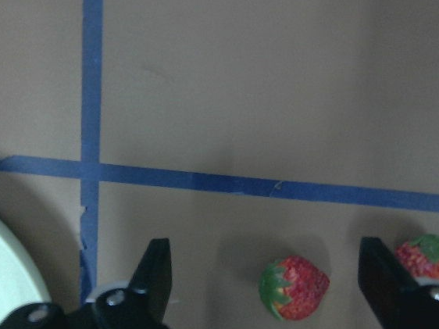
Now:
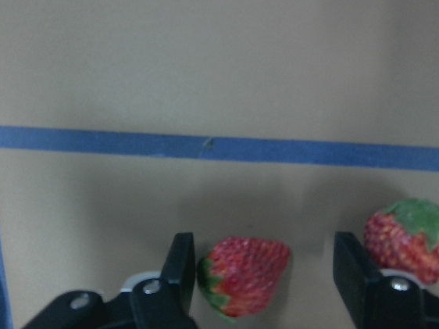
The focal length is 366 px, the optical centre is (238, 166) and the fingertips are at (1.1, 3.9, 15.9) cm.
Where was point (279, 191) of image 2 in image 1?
[330, 223]
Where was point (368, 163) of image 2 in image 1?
[398, 205]
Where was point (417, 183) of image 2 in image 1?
[433, 221]
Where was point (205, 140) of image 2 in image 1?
[276, 183]
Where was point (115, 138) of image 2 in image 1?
[204, 178]
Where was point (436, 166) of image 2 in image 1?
out of view
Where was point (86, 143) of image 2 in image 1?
[180, 181]
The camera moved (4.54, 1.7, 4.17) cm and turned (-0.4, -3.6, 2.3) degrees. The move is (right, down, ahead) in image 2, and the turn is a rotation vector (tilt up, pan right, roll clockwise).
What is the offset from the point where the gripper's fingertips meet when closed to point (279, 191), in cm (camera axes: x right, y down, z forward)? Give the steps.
Same point in image 1: (330, 223)
Lens distortion: small
Without the rotation = (330, 223) rotated by (0.4, 3.6, -2.3) degrees = (357, 217)
Shift in x = 357 - 279 = 78 px
Pixels from centre = 357 - 238 = 119 px
Depth = (focal length * move right - pixels from centre * move ahead) / shift = (366 * 4.54 - 119 * 4.17) / 78 = (1661.64 - 496.23) / 78 = 1165.41 / 78 = 14.9 cm
Right of the camera = (x - centre x) * depth / focal length = (279 - 238) * 14.9 / 366 = 1.7 cm
Down from the camera = (y - centre y) * depth / focal length = (191 - 166) * 14.9 / 366 = 1.0 cm
From the fingertips = (right, down, depth) - fingertips = (1.7, 1.0, 14.9) - (1.1, 3.9, 15.9) = (0.6, -2.9, -1.0) cm
Between the fingers? no
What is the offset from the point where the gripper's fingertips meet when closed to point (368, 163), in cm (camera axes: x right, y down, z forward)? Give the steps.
Same point in image 1: (398, 205)
Lens distortion: small
Without the rotation = (398, 205) rotated by (0.4, 3.6, -2.3) degrees = (428, 196)
Shift in x = 428 - 368 = 60 px
Pixels from centre = 428 - 238 = 190 px
Depth = (focal length * move right - pixels from centre * move ahead) / shift = (366 * 4.54 - 190 * 4.17) / 60 = (1661.64 - 792.3) / 60 = 869.34 / 60 = 14.5 cm
Right of the camera = (x - centre x) * depth / focal length = (368 - 238) * 14.5 / 366 = 5.2 cm
Down from the camera = (y - centre y) * depth / focal length = (163 - 166) * 14.5 / 366 = -0.1 cm
From the fingertips = (right, down, depth) - fingertips = (5.2, -0.1, 14.5) - (1.1, 3.9, 15.9) = (4.1, -4.0, -1.4) cm
Between the fingers? no
